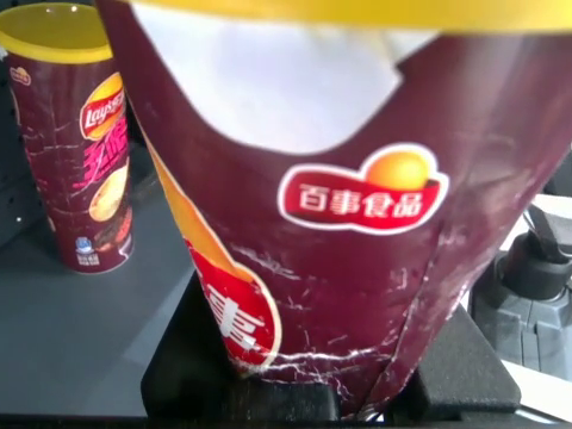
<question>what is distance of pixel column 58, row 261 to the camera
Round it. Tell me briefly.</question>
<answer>I'd say 14 inches.</answer>
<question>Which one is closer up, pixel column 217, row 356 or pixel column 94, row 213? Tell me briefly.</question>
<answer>Pixel column 217, row 356 is closest.</answer>
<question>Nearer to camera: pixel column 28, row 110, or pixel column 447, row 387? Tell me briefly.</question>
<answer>Closer: pixel column 447, row 387</answer>
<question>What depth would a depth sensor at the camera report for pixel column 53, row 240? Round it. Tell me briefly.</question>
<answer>14 inches, roughly.</answer>
